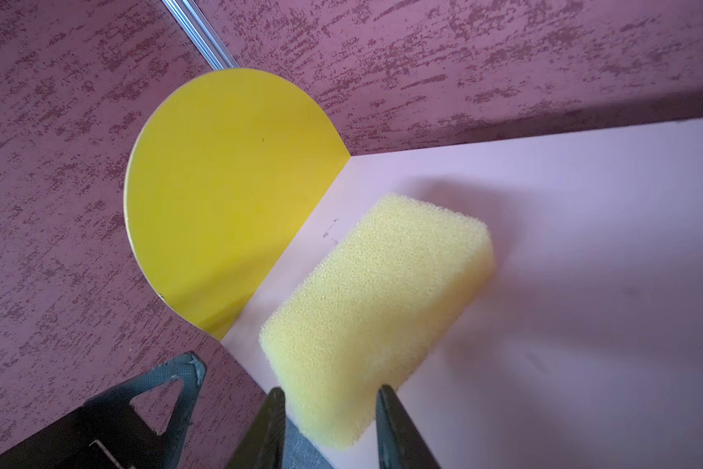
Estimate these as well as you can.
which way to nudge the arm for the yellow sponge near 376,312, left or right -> Right
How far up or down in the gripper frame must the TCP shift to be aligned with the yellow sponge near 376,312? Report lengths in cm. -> Up: 0.5 centimeters
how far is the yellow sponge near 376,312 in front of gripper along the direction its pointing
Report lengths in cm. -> 3.8 centimeters
